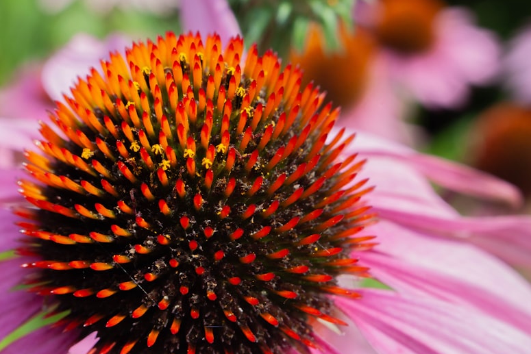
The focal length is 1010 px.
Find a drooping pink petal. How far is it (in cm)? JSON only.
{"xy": [439, 169], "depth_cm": 12.2}
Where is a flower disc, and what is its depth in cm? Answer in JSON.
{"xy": [194, 209], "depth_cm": 9.8}
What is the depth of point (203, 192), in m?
0.10
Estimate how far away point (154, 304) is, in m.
0.10
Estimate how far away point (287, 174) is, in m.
0.10
